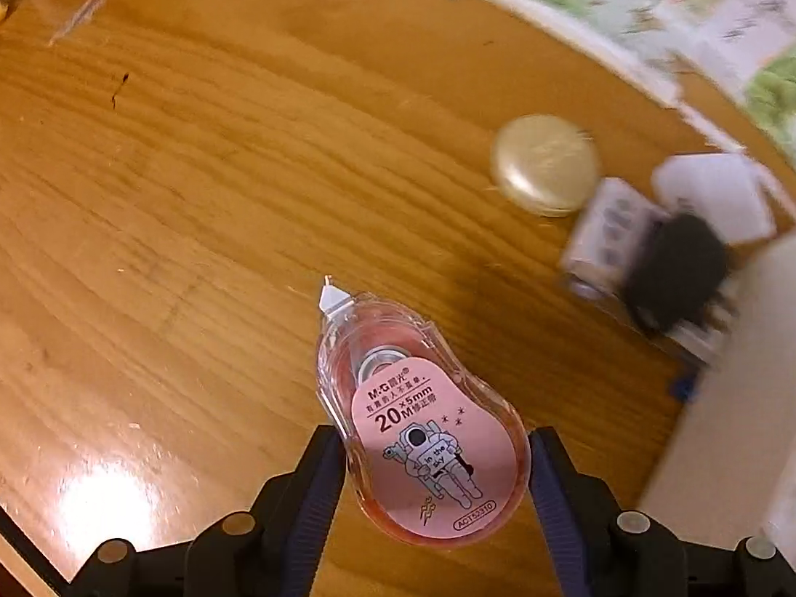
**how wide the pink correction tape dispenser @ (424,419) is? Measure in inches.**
1.5 inches

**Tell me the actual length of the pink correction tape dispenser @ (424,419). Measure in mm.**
69 millimetres

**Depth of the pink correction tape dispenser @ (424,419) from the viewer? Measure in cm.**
10.7 centimetres

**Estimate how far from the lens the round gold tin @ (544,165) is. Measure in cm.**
20.8 centimetres

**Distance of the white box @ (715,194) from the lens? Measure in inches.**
8.0 inches

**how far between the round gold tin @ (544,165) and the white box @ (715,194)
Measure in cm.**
10.1 centimetres

